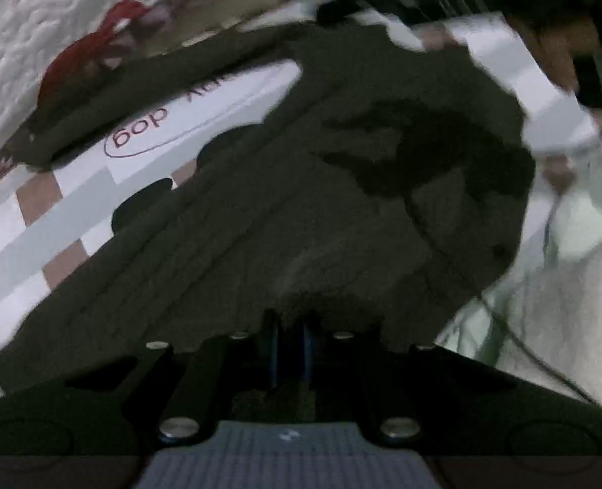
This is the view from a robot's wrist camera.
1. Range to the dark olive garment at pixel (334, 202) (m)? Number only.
0.434
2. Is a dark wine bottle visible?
no
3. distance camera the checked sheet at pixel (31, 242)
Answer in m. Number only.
0.418
